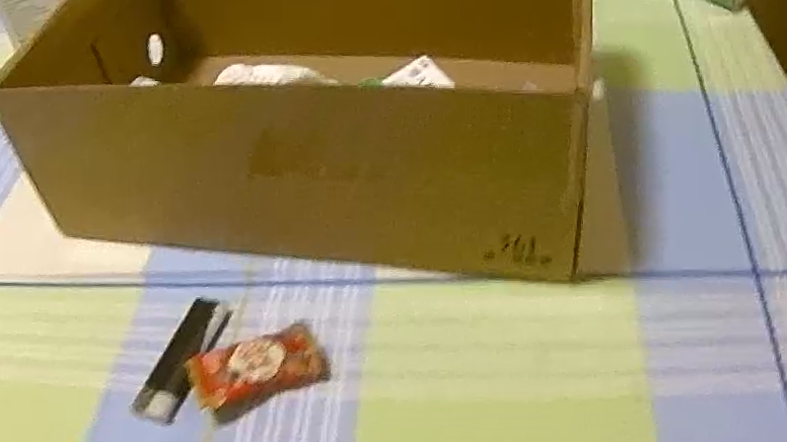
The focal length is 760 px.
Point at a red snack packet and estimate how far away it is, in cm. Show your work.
Location: (231, 376)
Endpoints: (196, 393), (317, 344)
Size in the image = sqrt((317 - 196)^2 + (393 - 344)^2) = 131 px
Physical size: about 6.9 cm
Depth = focal length * physical size / size in the image = 760 * 6.9 / 131 = 40.0 cm
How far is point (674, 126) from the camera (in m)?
0.480
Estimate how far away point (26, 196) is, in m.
0.539
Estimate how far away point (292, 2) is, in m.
0.551
